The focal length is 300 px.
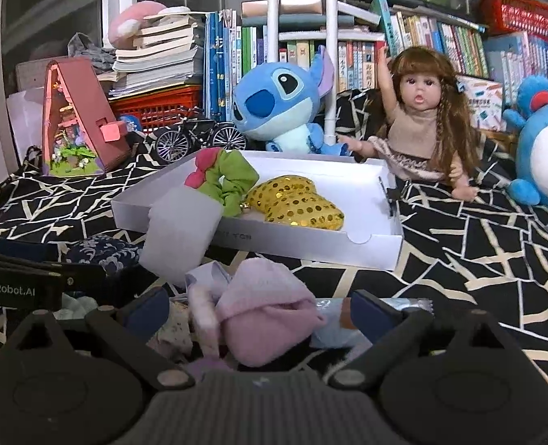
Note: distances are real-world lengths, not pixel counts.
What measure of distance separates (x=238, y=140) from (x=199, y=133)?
7.9cm

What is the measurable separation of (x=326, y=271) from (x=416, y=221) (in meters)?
0.149

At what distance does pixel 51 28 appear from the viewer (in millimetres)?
505

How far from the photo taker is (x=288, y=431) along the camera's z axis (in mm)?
46

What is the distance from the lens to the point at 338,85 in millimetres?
538

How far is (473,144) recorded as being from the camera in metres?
0.378

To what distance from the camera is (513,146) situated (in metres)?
0.439

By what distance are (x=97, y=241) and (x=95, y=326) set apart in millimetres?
203

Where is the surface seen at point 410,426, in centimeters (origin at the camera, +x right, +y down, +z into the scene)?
(2.6, 3.9, 4.4)

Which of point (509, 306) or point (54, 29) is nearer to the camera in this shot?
point (509, 306)

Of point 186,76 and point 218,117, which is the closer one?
point 186,76

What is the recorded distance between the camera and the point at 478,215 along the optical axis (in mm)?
337

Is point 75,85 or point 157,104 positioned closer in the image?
point 75,85

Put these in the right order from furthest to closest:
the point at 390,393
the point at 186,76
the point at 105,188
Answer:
the point at 186,76 → the point at 105,188 → the point at 390,393

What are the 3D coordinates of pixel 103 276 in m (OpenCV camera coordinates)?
(-0.127, 0.041, 0.199)

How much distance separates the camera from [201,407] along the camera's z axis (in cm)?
5.1

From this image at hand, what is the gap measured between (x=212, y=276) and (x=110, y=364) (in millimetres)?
140

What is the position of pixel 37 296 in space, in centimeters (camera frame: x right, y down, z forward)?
(-12.6, 4.0, 12.2)

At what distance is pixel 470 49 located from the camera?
0.455 meters

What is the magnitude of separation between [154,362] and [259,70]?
0.460 metres

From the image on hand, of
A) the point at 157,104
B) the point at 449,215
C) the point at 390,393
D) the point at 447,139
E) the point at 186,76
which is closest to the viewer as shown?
the point at 390,393

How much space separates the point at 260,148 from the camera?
555mm

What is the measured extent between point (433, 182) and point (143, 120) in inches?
23.05
